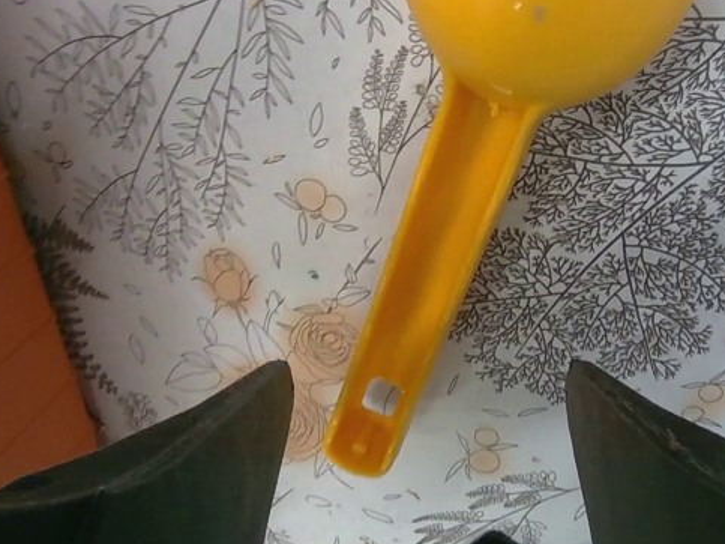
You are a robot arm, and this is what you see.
Input: Do we move right or left to line up with the scoop at (535, 23)?
Output: Compared with the jaws, the scoop at (535, 23) is off to the right.
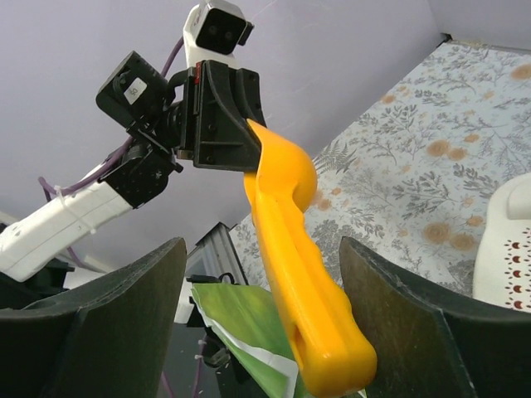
Input: Do we move right or left to line up with the orange-yellow scoop at (334, 356)?
Output: Compared with the jaws, the orange-yellow scoop at (334, 356) is off to the right.
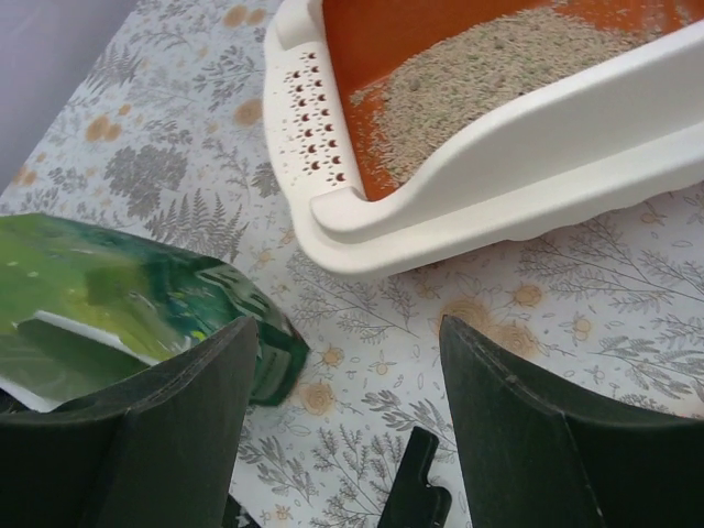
Input: Do we move right or left to line up with the black clip at (416, 505)?
Output: Compared with the jaws, the black clip at (416, 505) is off to the right.
